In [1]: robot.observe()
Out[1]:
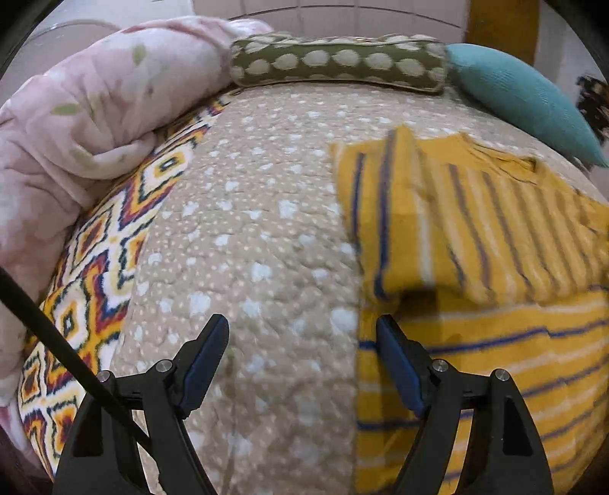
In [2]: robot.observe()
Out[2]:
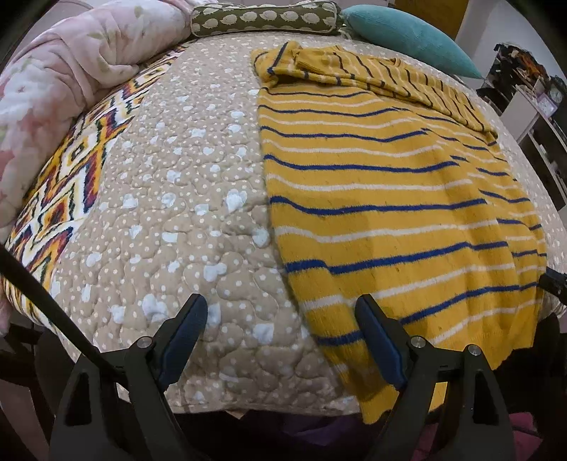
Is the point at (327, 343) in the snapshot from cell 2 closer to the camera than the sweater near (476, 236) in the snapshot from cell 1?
yes
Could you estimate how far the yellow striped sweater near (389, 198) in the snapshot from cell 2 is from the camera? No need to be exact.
~15 cm
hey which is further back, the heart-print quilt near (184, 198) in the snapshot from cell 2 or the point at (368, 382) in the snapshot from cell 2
the heart-print quilt near (184, 198) in the snapshot from cell 2
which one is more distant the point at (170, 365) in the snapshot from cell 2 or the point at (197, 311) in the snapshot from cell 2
the point at (197, 311) in the snapshot from cell 2
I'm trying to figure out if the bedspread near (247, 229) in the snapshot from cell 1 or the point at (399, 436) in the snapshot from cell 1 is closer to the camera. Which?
the point at (399, 436) in the snapshot from cell 1
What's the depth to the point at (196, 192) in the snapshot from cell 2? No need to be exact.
~16 cm
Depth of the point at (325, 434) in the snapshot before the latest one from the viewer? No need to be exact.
~10 cm
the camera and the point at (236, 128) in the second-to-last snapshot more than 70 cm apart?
no
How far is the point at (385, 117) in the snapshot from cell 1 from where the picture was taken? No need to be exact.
~26 cm
